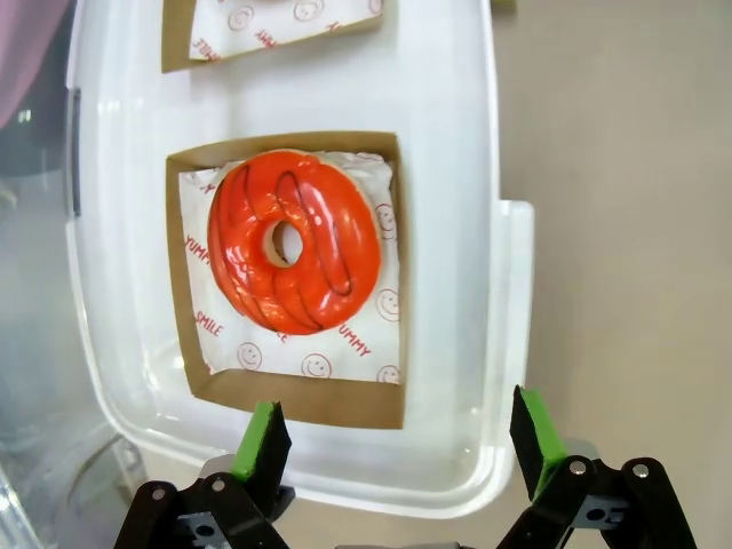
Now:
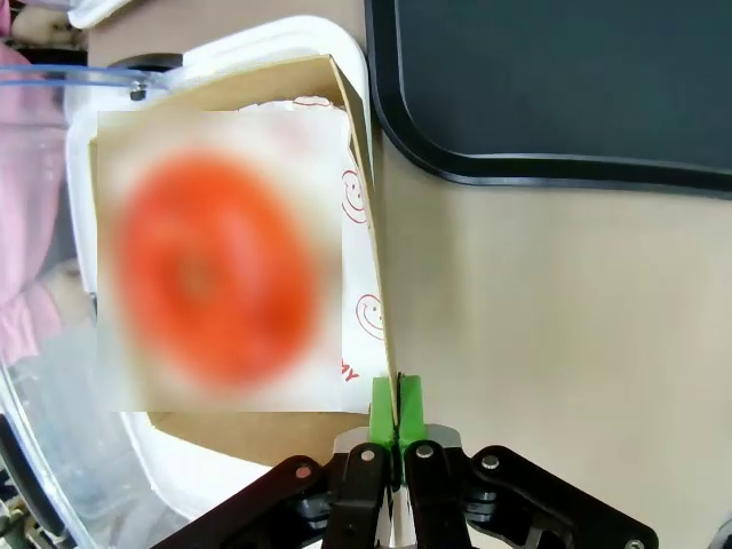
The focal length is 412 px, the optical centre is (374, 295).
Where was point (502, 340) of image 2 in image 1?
[646, 62]
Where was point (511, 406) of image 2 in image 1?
[668, 150]
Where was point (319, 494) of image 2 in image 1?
on the gripper
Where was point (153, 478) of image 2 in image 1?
[102, 387]
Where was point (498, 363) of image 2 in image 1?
[646, 89]
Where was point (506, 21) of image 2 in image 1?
out of view
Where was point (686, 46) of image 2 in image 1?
out of view
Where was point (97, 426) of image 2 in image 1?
[34, 284]
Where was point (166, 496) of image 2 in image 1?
[117, 418]
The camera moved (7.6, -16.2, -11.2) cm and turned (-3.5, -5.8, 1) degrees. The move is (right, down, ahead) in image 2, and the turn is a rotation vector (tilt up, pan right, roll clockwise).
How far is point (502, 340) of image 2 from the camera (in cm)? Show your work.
Match in image 1: (646, 62)
Lens distortion: too large to triangulate
Depth by eye: about 24.7 cm
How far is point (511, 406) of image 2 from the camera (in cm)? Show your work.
Match in image 1: (668, 150)
Lens distortion: too large to triangulate
Depth by eye: about 25.8 cm
